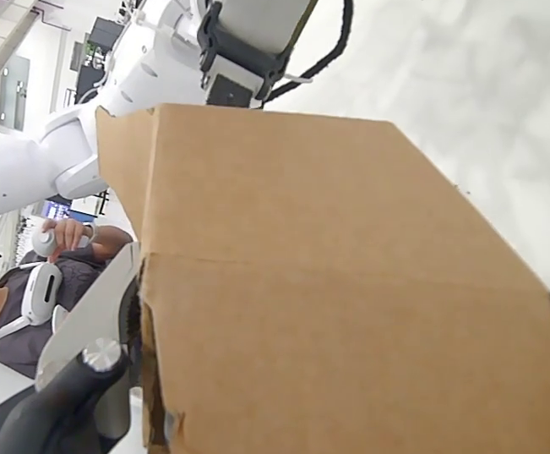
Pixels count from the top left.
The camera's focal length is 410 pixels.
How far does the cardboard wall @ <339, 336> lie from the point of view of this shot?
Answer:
2.8 in
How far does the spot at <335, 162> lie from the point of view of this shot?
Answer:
4.5 in
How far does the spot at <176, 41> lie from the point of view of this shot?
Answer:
14.1 in
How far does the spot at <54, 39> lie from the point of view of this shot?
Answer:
212.7 in
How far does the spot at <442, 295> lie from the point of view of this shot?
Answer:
3.2 in
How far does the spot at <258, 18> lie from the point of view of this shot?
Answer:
8.0 in
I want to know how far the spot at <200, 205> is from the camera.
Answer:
3.4 in
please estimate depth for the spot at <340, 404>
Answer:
2.6 in
